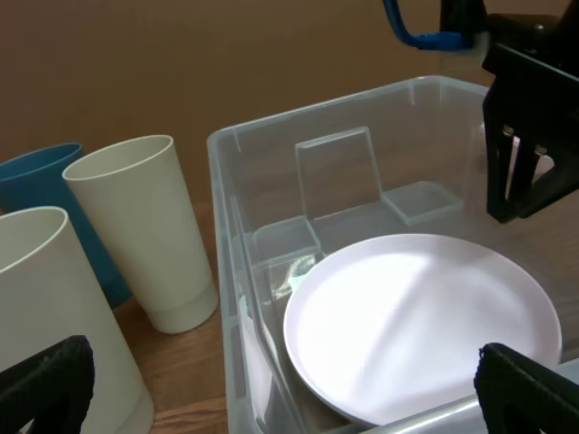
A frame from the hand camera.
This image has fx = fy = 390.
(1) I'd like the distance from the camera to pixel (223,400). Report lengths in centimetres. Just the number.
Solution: 28.8
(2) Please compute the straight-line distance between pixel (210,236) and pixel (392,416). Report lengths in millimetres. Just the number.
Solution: 331
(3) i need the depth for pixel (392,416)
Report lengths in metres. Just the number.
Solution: 0.237
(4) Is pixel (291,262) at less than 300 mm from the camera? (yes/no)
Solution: No
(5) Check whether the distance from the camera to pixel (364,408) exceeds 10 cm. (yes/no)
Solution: Yes
